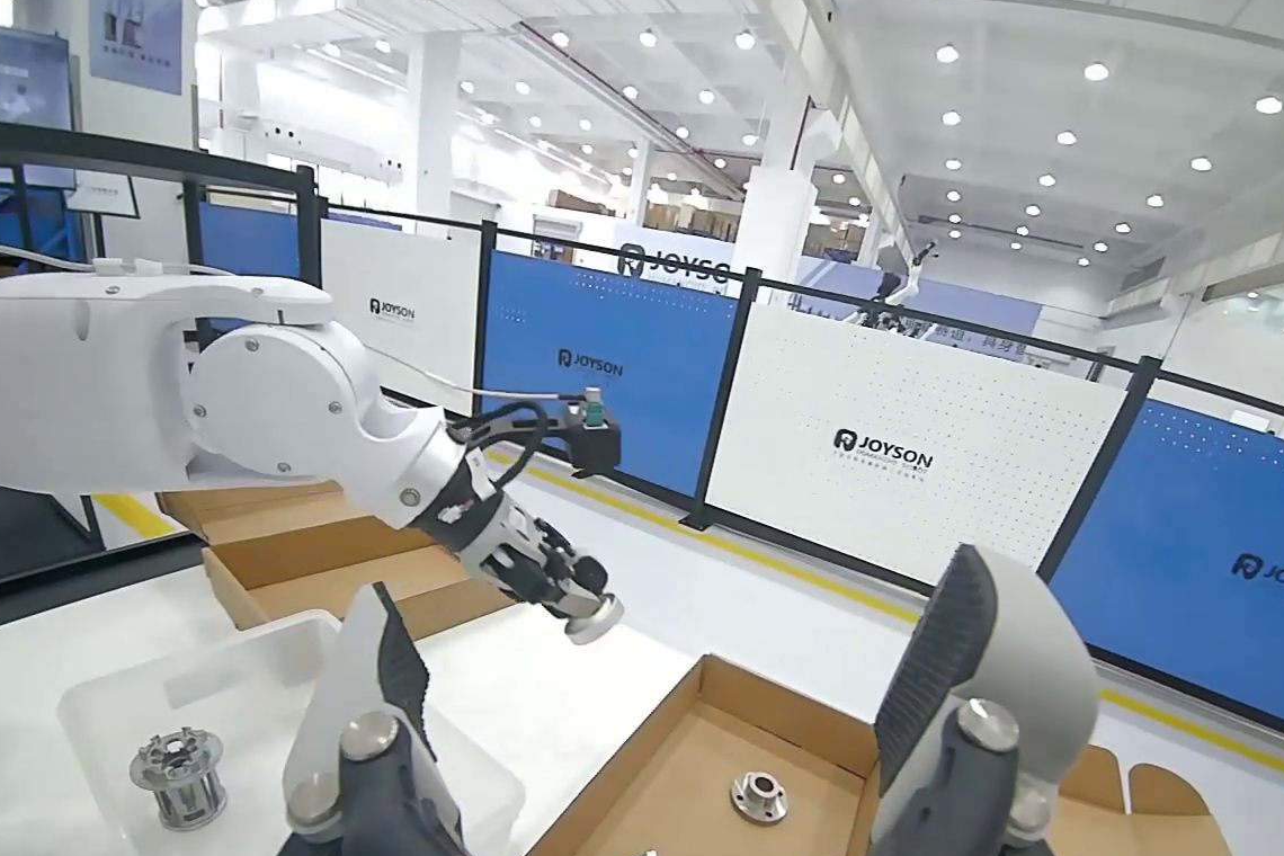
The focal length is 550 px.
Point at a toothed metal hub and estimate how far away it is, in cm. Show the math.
Position in the image: (183, 791)
Edge pixels: (174, 732), (181, 831)
Apparent span = √((181 - 174)² + (831 - 732)²) = 99 px
Actual span ≈ 7.0 cm
Distance from the camera = focal length × actual span / apparent span = 550 × 7.0 / 99 = 38.9 cm
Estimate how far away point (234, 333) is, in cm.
26.3
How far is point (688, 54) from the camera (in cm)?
373.9
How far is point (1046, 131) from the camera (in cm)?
370.3
